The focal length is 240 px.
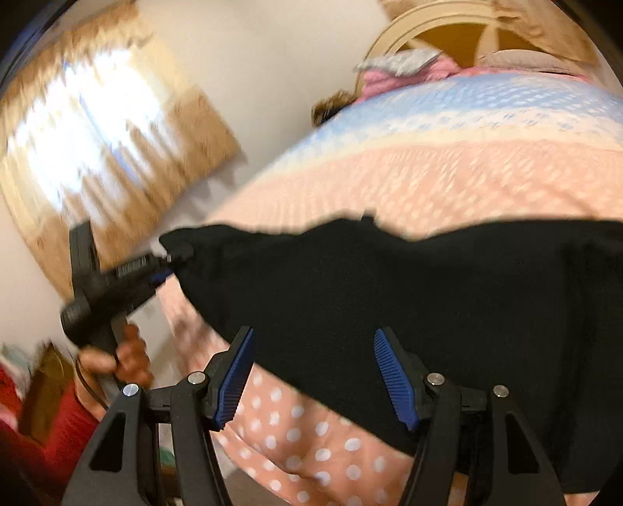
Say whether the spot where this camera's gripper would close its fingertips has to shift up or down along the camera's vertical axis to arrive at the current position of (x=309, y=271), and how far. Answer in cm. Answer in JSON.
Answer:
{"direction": "up", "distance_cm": 3.4}

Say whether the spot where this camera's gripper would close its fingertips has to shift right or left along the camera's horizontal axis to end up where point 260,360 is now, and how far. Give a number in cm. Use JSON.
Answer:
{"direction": "left", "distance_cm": 4.2}

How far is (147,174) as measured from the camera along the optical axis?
1.06 meters

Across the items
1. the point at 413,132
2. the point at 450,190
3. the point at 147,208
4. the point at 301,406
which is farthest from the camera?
the point at 147,208

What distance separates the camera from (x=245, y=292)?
22.9 centimetres

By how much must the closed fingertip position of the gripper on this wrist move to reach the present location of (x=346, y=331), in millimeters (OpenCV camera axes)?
(21, 6, 25)

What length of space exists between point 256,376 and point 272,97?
6.622 feet

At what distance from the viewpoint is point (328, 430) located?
4.47 inches

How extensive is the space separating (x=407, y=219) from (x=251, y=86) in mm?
1889

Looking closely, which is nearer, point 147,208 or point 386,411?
point 386,411

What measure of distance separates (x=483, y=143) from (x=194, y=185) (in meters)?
1.51

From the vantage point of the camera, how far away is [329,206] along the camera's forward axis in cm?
30.8

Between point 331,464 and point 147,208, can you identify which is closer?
point 331,464

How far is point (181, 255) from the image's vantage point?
0.804ft

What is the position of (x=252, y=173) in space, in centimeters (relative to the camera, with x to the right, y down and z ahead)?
(-43.3, -67.3, 158.3)

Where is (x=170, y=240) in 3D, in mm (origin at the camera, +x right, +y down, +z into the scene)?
(-183, -35, 270)

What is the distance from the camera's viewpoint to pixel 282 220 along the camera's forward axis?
0.35 m

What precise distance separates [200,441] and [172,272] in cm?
24.2

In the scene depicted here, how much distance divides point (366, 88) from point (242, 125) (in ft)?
2.95

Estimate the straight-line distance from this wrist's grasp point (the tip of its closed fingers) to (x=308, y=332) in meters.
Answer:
0.04

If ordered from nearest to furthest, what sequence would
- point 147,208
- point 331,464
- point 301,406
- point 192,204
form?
1. point 331,464
2. point 301,406
3. point 147,208
4. point 192,204

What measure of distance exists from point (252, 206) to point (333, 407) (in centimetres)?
45.5

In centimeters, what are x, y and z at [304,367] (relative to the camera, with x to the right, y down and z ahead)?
(-0.6, 6.7, 15.3)

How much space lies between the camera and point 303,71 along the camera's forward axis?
157.0 centimetres

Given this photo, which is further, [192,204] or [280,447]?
[192,204]

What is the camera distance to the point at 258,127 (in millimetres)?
1535

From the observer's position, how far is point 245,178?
1.56m
